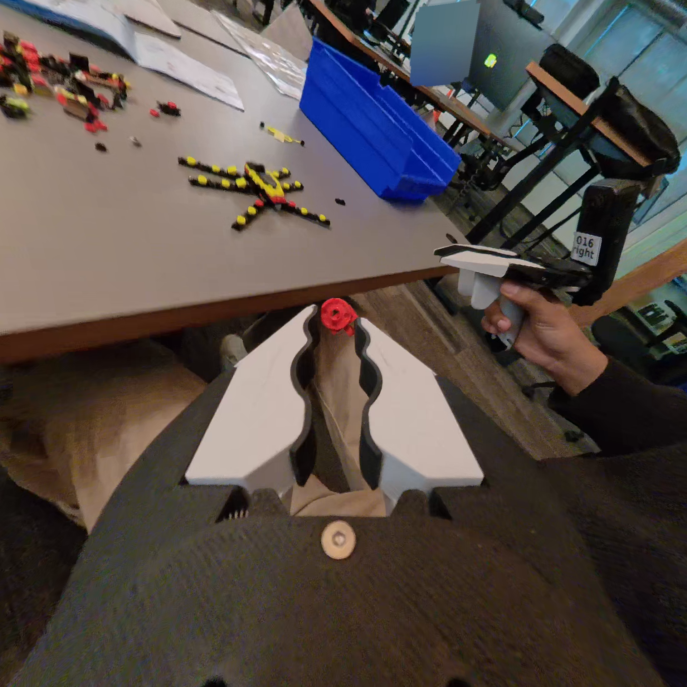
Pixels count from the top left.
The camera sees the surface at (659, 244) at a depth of 4696 millimetres.
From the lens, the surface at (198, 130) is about 352 millimetres away.
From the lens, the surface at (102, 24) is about 341 millimetres away.
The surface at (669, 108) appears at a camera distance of 4593 millimetres.
